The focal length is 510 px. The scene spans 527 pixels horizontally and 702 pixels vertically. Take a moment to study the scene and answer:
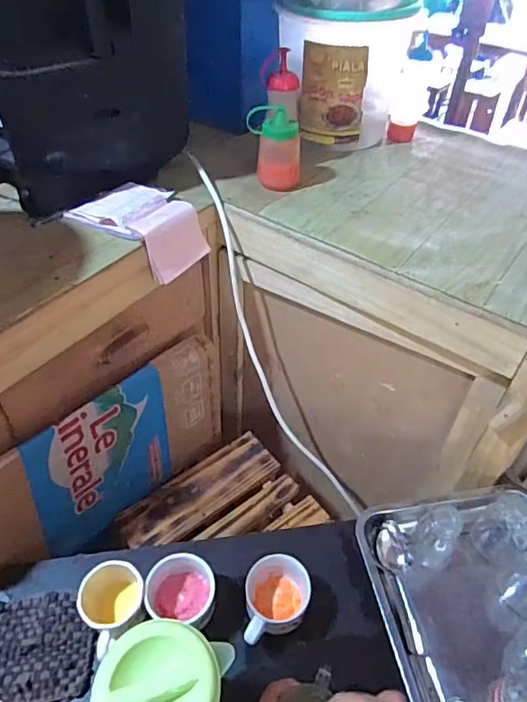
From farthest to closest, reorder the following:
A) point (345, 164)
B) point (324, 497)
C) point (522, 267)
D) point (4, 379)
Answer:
1. point (324, 497)
2. point (345, 164)
3. point (522, 267)
4. point (4, 379)

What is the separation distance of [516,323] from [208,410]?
57.1 cm

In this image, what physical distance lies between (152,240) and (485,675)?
743mm

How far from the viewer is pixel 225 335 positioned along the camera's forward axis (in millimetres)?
1035

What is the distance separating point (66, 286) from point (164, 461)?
402 millimetres

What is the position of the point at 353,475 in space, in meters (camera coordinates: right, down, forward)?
(0.186, 0.257, 1.055)

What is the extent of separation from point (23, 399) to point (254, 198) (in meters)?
0.476

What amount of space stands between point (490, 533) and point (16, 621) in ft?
2.108

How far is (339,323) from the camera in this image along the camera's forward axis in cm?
86.6

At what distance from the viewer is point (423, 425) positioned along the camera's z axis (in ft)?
2.909

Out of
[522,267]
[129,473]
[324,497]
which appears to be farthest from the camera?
[324,497]

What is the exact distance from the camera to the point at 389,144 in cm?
104.3

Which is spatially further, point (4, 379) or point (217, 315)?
point (217, 315)

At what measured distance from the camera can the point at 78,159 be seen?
77.5 centimetres

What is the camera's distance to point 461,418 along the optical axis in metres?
0.793

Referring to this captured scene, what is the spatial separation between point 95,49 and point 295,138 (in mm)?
327

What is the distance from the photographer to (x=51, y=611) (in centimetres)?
65.4

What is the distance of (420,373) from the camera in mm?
828

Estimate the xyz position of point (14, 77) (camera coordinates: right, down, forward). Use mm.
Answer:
(-322, -354, 660)

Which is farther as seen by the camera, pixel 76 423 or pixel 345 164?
pixel 345 164

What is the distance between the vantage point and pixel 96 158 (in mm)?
788

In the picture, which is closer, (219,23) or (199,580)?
(199,580)

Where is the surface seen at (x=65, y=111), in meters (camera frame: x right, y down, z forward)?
(-0.279, -0.337, 0.719)
